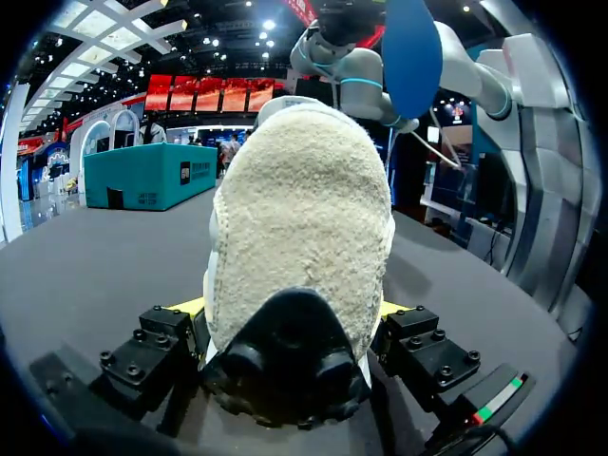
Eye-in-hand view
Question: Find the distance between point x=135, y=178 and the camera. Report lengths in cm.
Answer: 31.6 cm.

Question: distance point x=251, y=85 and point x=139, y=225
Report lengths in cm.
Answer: 704.7 cm.

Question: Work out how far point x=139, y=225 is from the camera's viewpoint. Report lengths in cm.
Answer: 26.7 cm.

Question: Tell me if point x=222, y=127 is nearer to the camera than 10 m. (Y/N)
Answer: Y.

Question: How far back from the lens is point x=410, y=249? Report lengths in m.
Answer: 0.284 m.

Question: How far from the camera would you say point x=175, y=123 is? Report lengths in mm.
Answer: 5391 mm.

